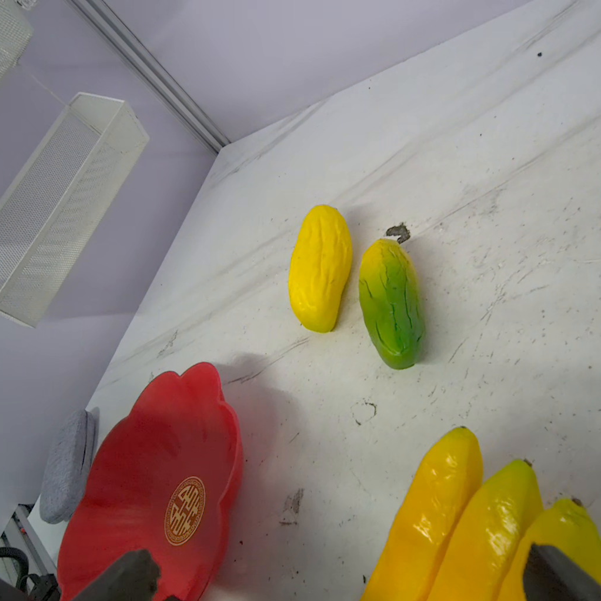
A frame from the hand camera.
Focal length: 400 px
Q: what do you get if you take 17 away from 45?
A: 28
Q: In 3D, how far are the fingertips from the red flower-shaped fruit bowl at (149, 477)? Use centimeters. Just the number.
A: 40.1
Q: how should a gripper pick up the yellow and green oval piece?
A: close the fingers gently across its narrow sides near the middle, then lift straight up so it doesn't roll.
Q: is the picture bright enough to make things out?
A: yes, the light is fairly even and the main objects are easy to see.
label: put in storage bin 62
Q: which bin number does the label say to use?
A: bin 62
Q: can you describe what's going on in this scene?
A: a white marble-look surface holds a red petal-edged dish, a bunch of yellow bananas and two small oval fruit-like pieces, one yellow and one yellow and green. a white mesh basket is up on the left against a pale purple wall, and there's a grey rounded item behind the dish.
